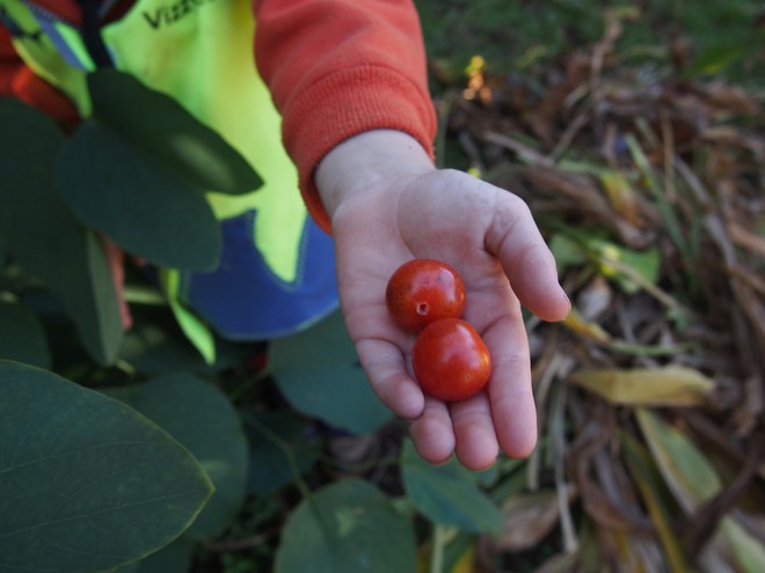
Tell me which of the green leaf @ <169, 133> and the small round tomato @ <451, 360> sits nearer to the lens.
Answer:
the small round tomato
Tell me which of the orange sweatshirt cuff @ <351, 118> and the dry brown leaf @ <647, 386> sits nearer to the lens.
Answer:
the orange sweatshirt cuff
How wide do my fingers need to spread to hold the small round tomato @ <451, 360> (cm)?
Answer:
2.6 cm
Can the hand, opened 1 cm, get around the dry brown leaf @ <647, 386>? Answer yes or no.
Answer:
no
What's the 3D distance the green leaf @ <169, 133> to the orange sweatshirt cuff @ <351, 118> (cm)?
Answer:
7.2 cm
